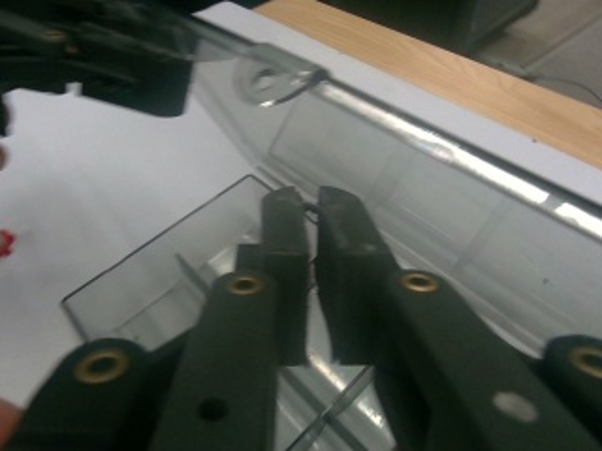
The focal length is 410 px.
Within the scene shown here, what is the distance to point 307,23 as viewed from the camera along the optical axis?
49.3cm

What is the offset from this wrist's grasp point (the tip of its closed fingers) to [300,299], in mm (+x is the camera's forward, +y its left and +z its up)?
(-34, 3, -6)

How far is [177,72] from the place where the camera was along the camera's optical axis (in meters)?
0.15

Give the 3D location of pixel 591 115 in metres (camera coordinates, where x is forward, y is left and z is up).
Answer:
(0.357, -0.244, 0.093)

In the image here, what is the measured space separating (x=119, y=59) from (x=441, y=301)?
0.443 feet

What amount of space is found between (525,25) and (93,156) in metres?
1.94

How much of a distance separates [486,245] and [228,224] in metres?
0.15

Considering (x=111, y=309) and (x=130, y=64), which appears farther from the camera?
(x=111, y=309)

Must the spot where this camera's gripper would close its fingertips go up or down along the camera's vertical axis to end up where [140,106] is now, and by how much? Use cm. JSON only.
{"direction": "up", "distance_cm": 5.4}

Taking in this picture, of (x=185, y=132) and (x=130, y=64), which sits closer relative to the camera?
(x=130, y=64)

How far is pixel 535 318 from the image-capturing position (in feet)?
0.72

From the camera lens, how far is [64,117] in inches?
14.52

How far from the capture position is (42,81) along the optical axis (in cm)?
14.0

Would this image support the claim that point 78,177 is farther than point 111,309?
Yes

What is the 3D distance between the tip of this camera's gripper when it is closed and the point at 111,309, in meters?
0.15

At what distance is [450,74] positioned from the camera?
1.338 feet

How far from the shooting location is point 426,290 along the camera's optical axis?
69mm

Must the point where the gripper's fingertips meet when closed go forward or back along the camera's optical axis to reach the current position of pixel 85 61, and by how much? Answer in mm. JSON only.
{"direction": "forward", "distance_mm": 27}

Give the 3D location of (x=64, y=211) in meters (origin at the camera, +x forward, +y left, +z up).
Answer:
(0.292, 0.175, 0.011)

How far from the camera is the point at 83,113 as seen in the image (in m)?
0.37

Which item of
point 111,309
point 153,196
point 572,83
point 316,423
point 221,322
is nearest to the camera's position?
point 221,322

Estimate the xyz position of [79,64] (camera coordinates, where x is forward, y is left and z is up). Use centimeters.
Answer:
(13.8, 7.7, 5.6)

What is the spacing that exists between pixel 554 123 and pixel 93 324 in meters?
0.38

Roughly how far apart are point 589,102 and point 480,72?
128.5 centimetres

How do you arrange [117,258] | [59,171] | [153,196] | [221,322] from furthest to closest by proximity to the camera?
[59,171] > [153,196] > [117,258] > [221,322]

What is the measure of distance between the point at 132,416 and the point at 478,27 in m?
1.69

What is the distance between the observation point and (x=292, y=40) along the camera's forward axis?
433 millimetres
